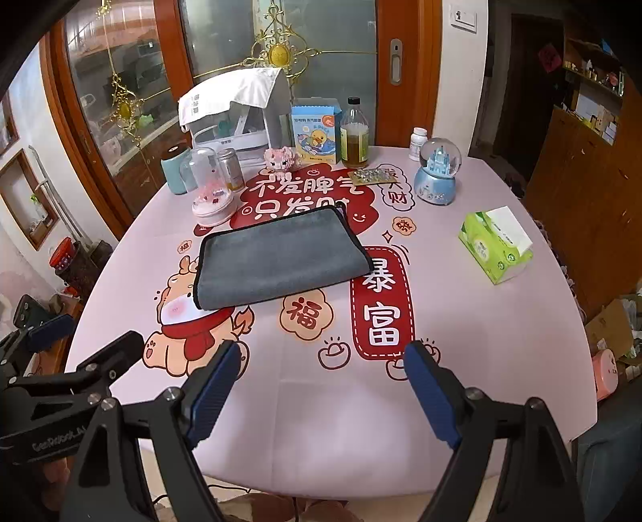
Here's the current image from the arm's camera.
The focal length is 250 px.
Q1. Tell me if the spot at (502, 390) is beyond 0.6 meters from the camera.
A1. No

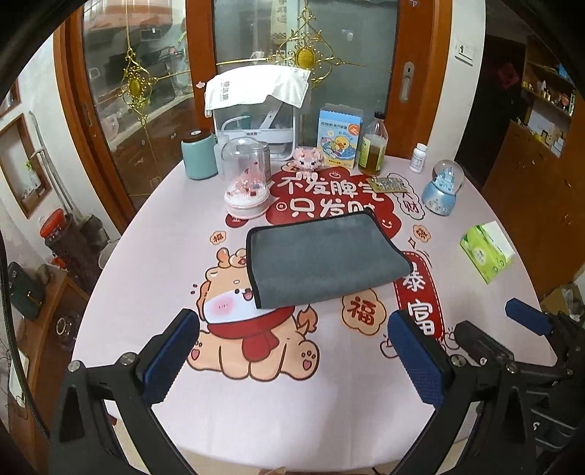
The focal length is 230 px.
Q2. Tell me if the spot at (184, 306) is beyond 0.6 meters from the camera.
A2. No

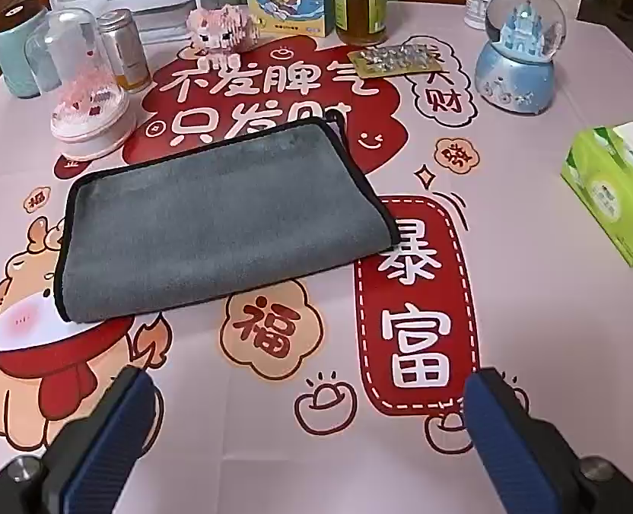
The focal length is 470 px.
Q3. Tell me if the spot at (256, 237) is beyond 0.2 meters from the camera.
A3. Yes

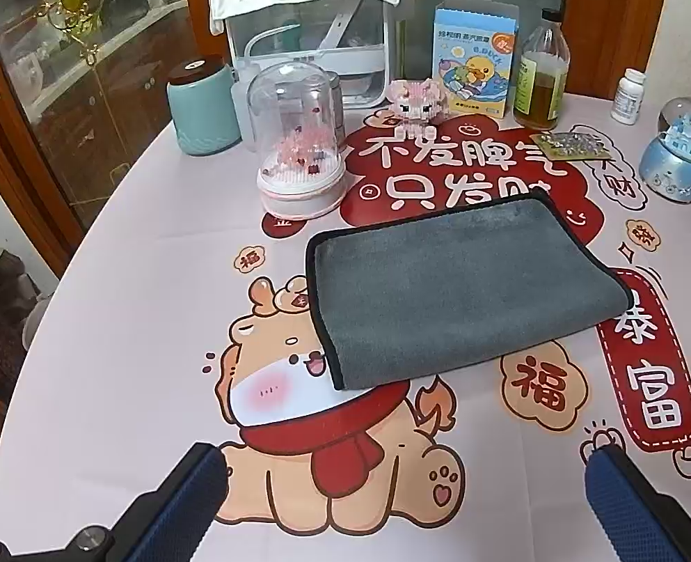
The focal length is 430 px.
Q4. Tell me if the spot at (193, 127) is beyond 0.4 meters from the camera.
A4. Yes

